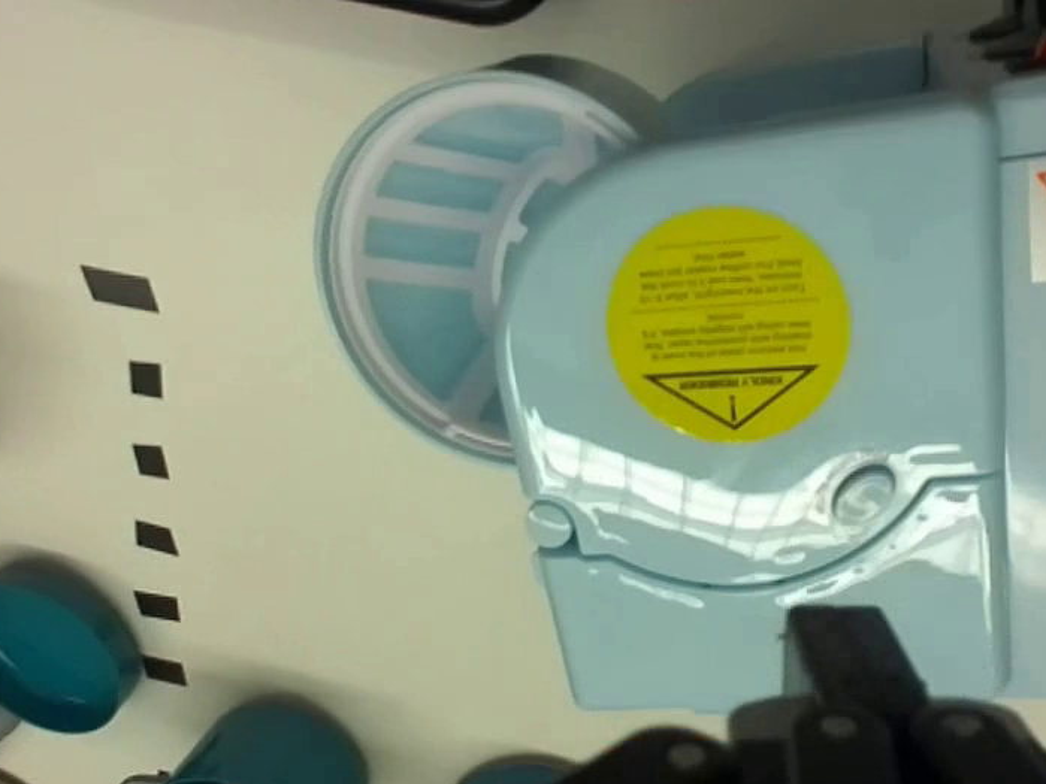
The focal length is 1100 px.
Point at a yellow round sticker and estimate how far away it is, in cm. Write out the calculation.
Location: (725, 293)
Endpoints: (607, 324), (849, 324)
Span in pixels = 849 - 607 = 242 px
True span ≈ 6.3 cm
Distance from the camera = focal length · true span / span in pixels = 1100 · 6.3 / 242 = 28.6 cm
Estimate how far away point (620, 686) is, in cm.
35.7
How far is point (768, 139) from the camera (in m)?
0.26
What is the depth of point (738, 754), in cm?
12.9
